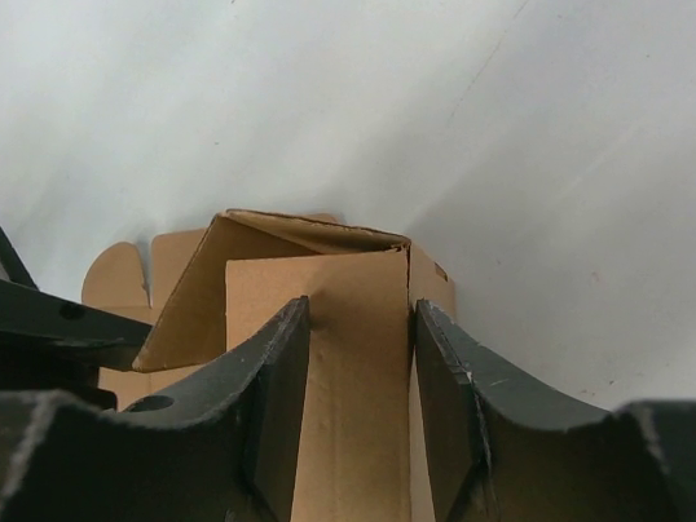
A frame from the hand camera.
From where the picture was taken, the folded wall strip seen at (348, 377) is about 153 millimeters away.
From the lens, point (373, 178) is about 344 millimeters away.
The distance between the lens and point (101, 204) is 439 millimeters.
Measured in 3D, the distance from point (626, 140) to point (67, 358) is 311 millimeters.
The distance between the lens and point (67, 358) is 221 millimeters.
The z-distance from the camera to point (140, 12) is 440 millimeters.
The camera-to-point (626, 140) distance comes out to 285 millimeters.
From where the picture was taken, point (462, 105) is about 325 millimeters away.
